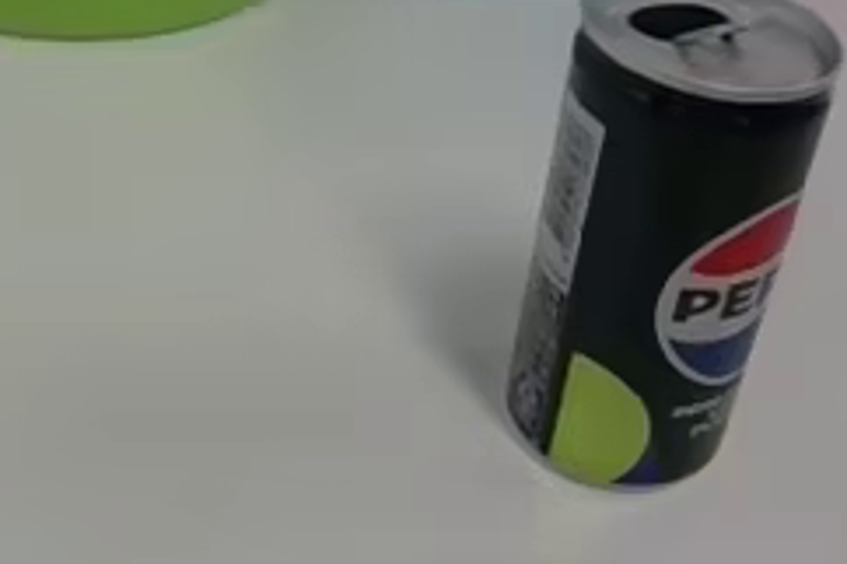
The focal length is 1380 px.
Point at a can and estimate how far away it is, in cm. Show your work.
Pixel: (680, 166)
Edges: (545, 207), (781, 255)
Size in pixels = sqrt((781 - 545)^2 + (255 - 207)^2) = 241 px
Physical size ≈ 4.9 cm
Depth = focal length * physical size / size in pixels = 1380 * 4.9 / 241 = 28.1 cm
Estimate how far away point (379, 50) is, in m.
0.46
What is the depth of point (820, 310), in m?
0.37
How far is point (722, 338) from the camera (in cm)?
28.5
